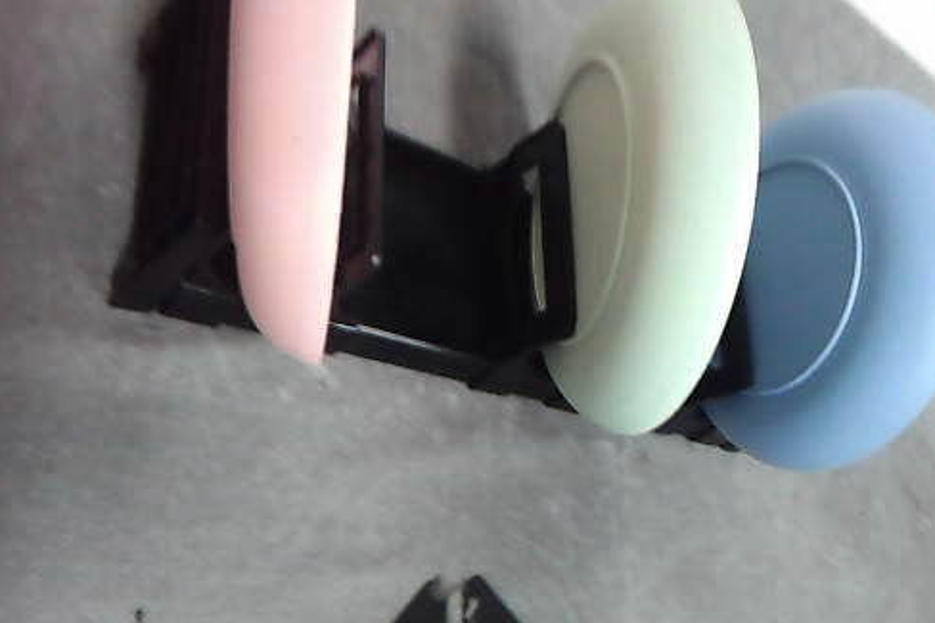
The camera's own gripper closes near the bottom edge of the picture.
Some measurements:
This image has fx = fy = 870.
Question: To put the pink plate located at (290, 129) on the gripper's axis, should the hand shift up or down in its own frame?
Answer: up

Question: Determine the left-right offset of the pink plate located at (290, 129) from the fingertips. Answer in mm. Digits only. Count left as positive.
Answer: 42

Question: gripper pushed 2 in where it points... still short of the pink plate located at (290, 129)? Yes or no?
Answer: Yes

